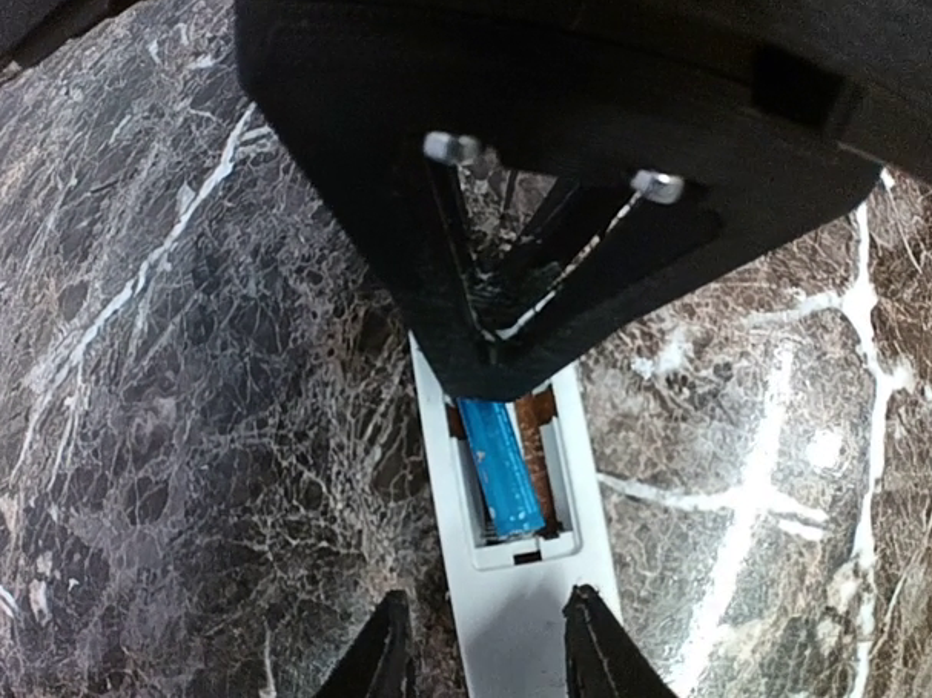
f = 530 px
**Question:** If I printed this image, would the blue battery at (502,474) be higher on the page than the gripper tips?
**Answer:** Yes.

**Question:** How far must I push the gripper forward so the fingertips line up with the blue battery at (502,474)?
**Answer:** About 0.9in along the axis.

